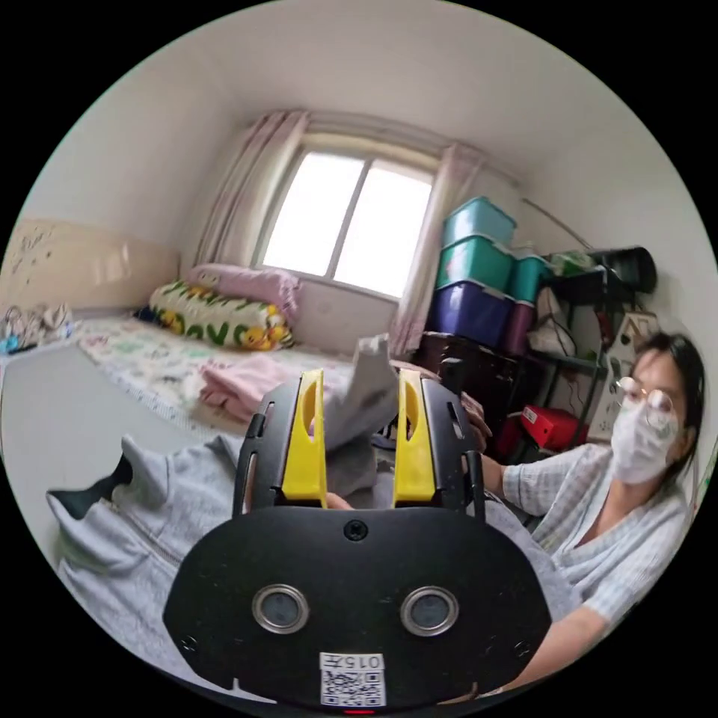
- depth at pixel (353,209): 6.7 feet
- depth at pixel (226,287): 4.8 feet
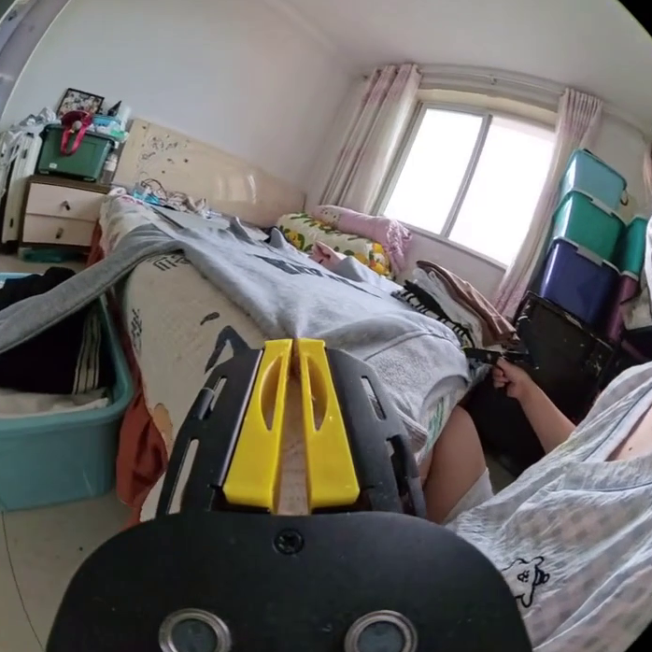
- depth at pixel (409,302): 3.6 feet
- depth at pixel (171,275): 1.1 feet
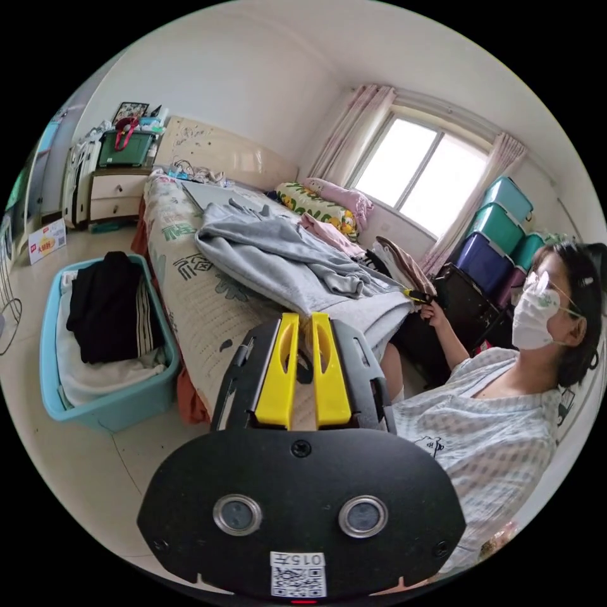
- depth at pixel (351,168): 7.5 feet
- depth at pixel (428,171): 5.8 feet
